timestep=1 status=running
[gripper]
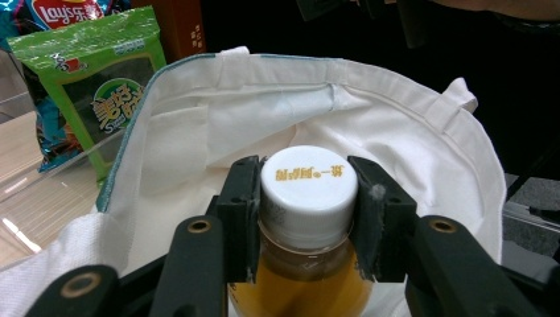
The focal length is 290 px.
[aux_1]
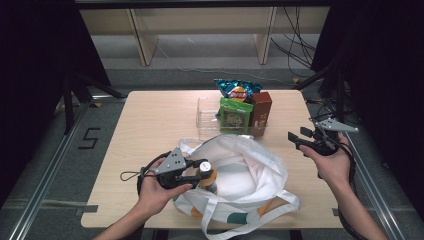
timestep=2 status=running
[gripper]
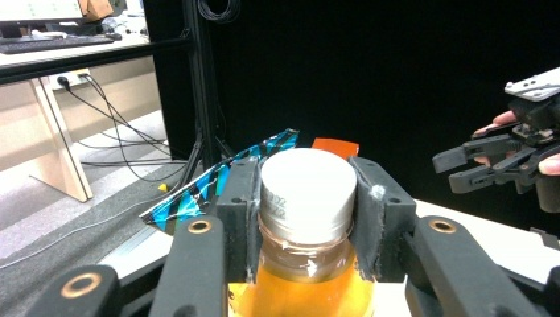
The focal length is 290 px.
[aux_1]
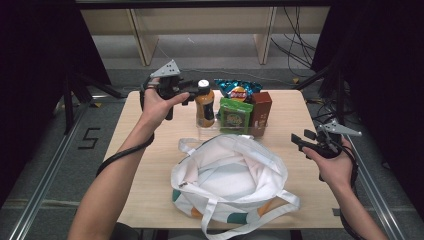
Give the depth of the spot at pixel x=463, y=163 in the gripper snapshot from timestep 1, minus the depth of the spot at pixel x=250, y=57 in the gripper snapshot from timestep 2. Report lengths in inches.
-40.7
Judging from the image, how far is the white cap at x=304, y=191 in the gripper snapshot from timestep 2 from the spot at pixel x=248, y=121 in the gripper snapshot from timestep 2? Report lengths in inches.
53.7
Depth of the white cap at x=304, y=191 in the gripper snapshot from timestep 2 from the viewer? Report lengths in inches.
3.3
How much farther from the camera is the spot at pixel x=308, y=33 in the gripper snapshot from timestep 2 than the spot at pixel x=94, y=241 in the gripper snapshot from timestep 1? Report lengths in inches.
39.5
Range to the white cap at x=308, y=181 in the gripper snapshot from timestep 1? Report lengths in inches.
3.4
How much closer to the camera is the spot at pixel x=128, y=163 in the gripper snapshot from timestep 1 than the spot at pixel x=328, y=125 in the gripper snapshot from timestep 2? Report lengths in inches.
43.7
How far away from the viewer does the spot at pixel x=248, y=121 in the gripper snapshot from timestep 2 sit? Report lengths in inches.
56.1
